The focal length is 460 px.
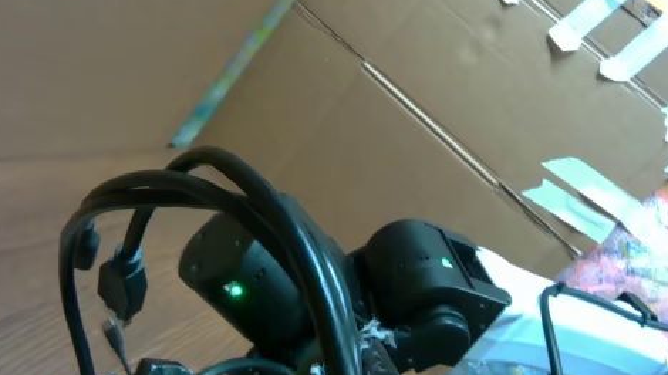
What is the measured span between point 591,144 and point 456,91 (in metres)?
0.281

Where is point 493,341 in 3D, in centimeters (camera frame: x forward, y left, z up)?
(28.3, -10.0, -9.7)

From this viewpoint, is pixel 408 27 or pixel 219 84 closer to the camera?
pixel 408 27

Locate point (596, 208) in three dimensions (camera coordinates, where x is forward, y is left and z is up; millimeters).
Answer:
(884, -517, -40)

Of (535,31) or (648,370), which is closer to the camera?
(648,370)

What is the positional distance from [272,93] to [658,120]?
79.1 cm

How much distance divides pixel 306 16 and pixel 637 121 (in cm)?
70.4

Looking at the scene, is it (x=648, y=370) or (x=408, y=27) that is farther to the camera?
(x=408, y=27)

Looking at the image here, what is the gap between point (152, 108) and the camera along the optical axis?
94.6 cm

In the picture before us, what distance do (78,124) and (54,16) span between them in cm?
23.2

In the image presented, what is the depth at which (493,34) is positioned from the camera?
0.904 metres

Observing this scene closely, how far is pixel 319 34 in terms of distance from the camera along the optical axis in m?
1.017

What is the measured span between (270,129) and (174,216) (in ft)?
1.012

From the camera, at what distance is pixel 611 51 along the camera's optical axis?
0.842 m

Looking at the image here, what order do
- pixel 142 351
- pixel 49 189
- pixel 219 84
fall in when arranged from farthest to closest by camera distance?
pixel 219 84, pixel 49 189, pixel 142 351

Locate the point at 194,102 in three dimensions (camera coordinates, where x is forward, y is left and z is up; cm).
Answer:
(105.1, 31.2, 18.9)

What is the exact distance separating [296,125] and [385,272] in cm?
82.7

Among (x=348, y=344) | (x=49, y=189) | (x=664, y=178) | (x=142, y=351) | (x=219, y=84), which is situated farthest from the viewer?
(x=219, y=84)

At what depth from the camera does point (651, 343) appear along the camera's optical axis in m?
0.328

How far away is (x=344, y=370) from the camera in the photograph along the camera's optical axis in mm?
76

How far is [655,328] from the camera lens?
14.19 inches

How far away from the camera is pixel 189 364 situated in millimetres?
659

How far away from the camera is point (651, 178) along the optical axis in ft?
2.783
